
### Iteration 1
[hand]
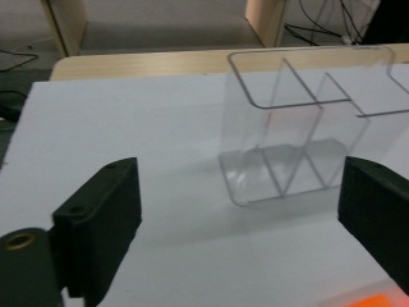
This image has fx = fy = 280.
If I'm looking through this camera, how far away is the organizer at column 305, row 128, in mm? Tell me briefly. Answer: 177 mm.
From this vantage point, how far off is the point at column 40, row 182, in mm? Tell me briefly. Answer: Looks like 238 mm.

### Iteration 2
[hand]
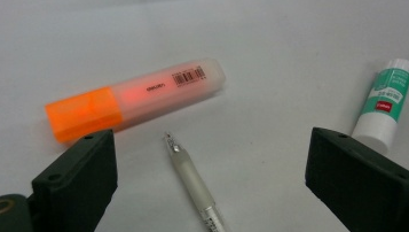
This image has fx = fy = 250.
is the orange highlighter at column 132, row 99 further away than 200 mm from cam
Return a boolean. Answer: False
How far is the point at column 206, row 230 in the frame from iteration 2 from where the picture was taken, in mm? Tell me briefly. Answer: The point at column 206, row 230 in the frame from iteration 2 sits about 156 mm away.

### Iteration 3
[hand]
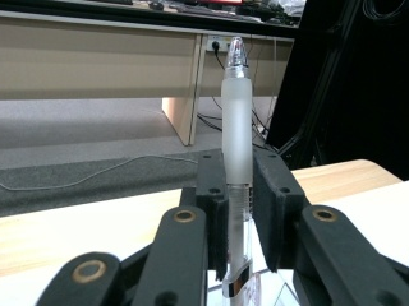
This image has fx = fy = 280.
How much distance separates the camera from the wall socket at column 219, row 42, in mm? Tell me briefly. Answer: The wall socket at column 219, row 42 sits about 1497 mm away.
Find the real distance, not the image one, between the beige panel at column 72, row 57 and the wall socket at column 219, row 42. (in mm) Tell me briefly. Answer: approx 736 mm
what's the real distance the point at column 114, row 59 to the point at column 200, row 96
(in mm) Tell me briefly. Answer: About 525 mm.

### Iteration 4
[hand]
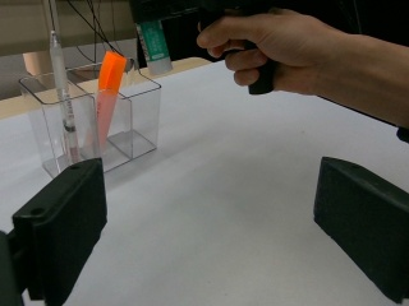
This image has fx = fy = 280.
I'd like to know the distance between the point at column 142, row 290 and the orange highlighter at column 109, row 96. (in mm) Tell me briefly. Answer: They're about 173 mm apart.
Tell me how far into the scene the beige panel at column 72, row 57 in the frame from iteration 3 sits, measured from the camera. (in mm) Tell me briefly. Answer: 1299 mm from the camera.
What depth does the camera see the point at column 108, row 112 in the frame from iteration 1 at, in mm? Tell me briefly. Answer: Estimated at 299 mm.
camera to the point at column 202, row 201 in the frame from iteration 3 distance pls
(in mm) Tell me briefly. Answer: 74 mm from the camera.
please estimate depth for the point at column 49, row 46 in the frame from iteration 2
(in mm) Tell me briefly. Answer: Roughly 173 mm.
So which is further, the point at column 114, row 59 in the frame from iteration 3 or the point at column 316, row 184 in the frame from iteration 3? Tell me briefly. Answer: The point at column 114, row 59 in the frame from iteration 3, by depth.
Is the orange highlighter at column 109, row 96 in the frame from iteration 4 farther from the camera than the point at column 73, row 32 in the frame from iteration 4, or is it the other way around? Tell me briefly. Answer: The more distant is the point at column 73, row 32 in the frame from iteration 4.
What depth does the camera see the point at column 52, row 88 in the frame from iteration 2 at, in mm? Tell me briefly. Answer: The point at column 52, row 88 in the frame from iteration 2 sits about 162 mm away.
